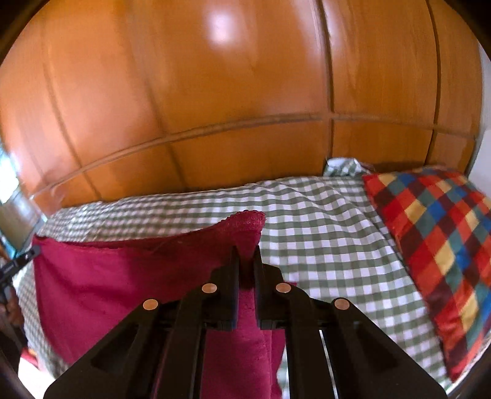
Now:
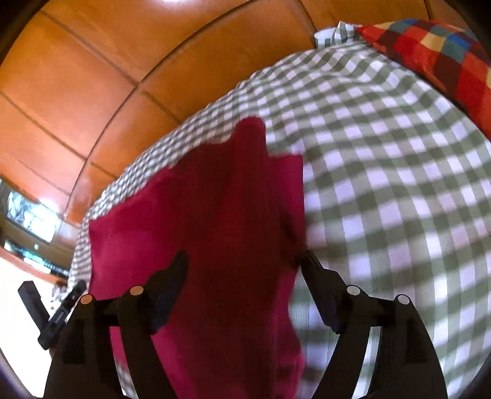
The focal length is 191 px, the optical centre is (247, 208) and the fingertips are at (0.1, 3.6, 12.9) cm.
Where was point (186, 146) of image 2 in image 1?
[190, 218]
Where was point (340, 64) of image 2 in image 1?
[339, 210]
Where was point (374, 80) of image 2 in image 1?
[358, 233]
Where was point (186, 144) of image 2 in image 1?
[190, 215]
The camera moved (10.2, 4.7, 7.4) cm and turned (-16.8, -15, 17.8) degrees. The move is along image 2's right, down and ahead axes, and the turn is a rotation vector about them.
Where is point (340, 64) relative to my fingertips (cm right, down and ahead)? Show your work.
Same point in image 1: (339, 210)
Lens distortion: too large to triangulate
Depth by eye ≈ 17.9 cm
Right of the camera ≈ 12.6 cm
Down from the camera ≈ -19.4 cm
Offset = (right, down, depth) − fingertips = (12.6, -19.4, 17.9) − (0.1, 3.6, 12.9) = (12.5, -23.0, 5.0) cm
Would the fingertips close on that exact spot? no
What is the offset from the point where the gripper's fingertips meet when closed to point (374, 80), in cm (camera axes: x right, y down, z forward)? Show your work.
Same point in image 1: (358, 233)
Lens distortion: too large to triangulate
Depth by eye ≈ 14.7 cm
Right of the camera ≈ 14.9 cm
Down from the camera ≈ -15.0 cm
Offset = (right, down, depth) − fingertips = (14.9, -15.0, 14.7) − (0.1, 3.6, 12.9) = (14.8, -18.6, 1.8) cm
Would the fingertips close on that exact spot? no
